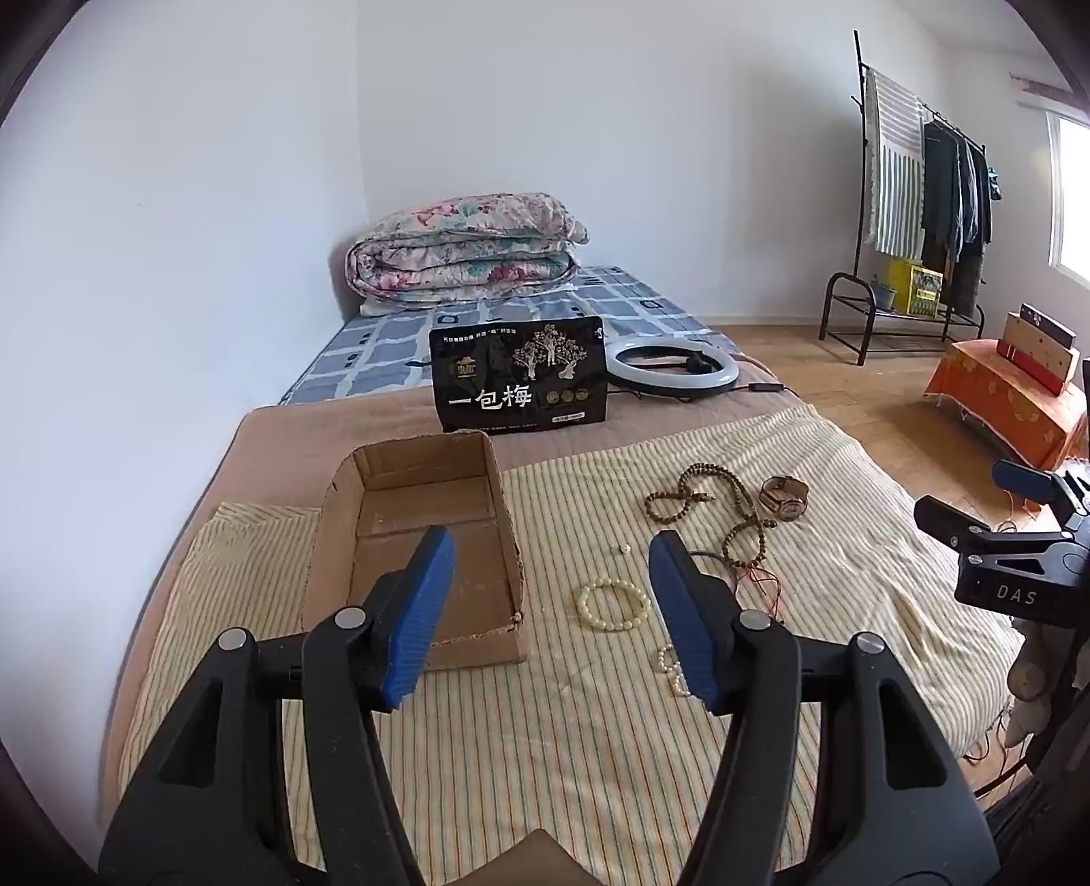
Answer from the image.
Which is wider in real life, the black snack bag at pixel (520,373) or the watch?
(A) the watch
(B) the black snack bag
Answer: B
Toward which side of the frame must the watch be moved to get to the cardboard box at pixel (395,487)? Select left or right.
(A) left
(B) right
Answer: A
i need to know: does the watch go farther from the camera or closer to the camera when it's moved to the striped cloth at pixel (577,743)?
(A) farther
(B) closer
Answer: B
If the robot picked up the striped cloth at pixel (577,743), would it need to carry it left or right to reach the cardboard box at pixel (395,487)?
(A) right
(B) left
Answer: B
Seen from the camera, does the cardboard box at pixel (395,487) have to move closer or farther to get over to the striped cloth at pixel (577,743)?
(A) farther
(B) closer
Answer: B
